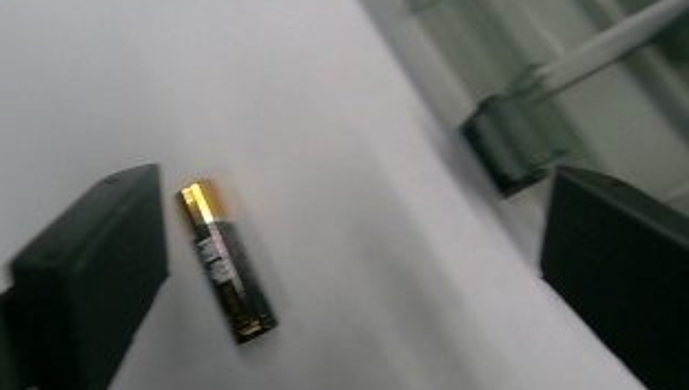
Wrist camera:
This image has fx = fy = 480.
Looking through the camera, the battery at column 227, row 260 is about 6 inches away.
Looking through the camera, the spot at pixel column 439, row 196 is about 6 inches away.
Straight-line distance, the spot at pixel column 278, row 36 to the battery at column 227, row 260: 3 inches.
